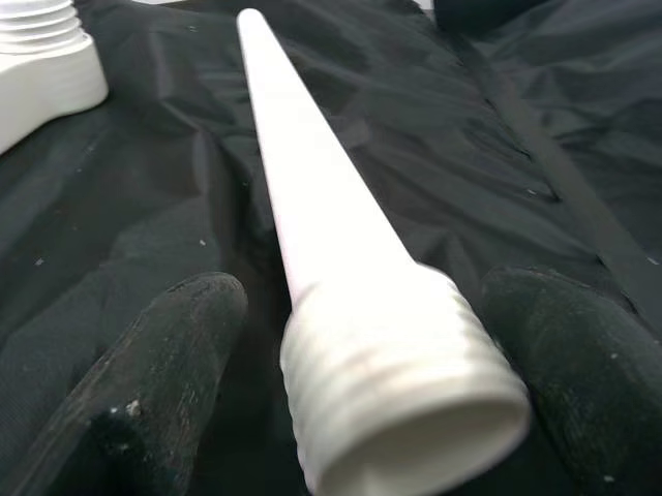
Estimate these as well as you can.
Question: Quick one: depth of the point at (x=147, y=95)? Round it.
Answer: 0.22 metres.

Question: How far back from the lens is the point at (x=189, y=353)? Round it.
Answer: 0.07 metres.

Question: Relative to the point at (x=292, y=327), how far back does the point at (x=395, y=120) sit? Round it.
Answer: 0.13 metres.

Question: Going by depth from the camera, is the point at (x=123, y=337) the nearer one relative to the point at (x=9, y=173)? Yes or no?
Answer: Yes.

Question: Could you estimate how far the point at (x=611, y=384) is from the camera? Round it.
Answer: 0.06 metres.

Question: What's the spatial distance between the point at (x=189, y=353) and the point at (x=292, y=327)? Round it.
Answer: 0.02 metres.

